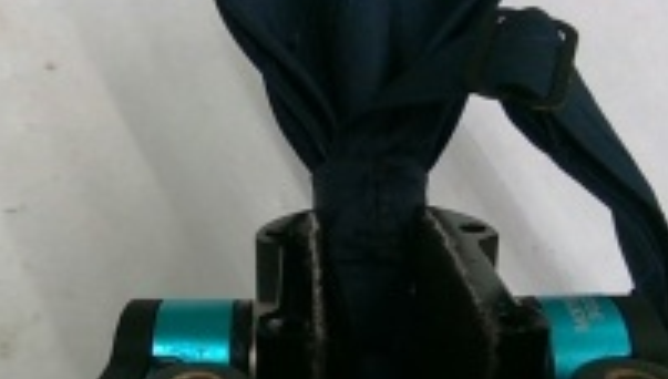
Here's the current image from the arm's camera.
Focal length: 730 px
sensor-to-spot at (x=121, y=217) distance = 153 millimeters
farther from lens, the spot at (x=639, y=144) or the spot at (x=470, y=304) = the spot at (x=639, y=144)
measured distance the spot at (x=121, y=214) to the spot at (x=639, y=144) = 132 millimeters
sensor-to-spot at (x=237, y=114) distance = 170 millimeters
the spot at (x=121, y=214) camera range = 153 millimeters
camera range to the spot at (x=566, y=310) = 82 millimeters
